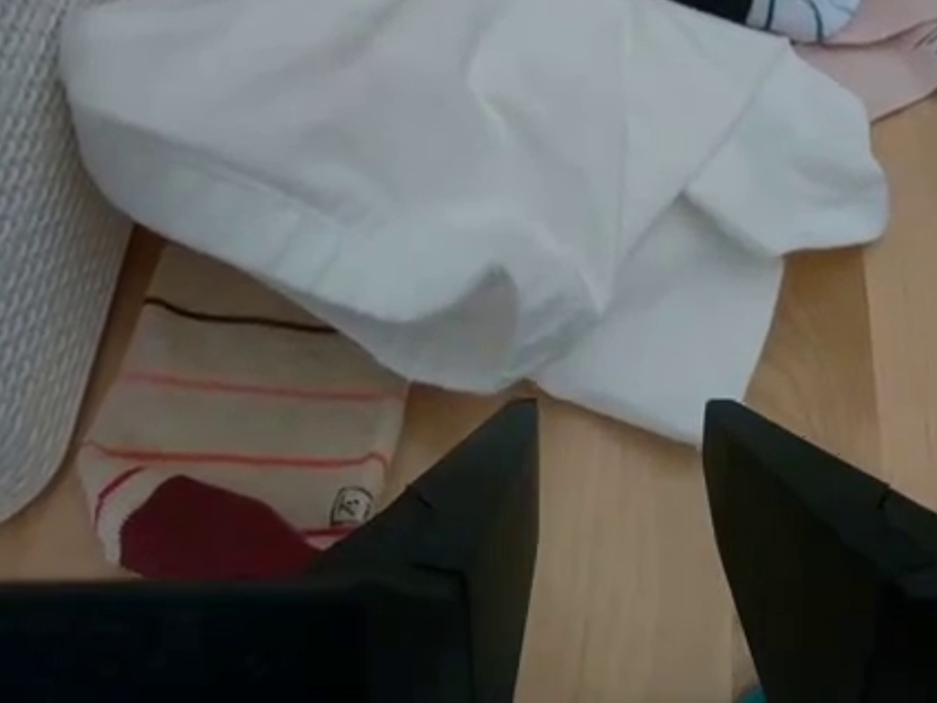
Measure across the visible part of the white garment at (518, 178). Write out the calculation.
Real size ≈ 20.2 cm
Endpoints: (71, 15), (779, 273)
Size in the image = √((779 − 71)² + (273 − 15)²) = 754 px
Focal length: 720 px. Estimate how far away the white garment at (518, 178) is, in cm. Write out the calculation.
Distance = focal length × real size ÷ size in the image = 720 × 20.2 ÷ 754 = 19.3 cm
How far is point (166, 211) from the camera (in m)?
0.168
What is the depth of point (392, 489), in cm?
18.4
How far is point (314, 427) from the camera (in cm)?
18.2
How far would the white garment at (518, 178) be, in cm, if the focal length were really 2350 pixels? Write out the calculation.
Distance = focal length × real size ÷ size in the image = 2350 × 20.2 ÷ 754 = 63.0 cm
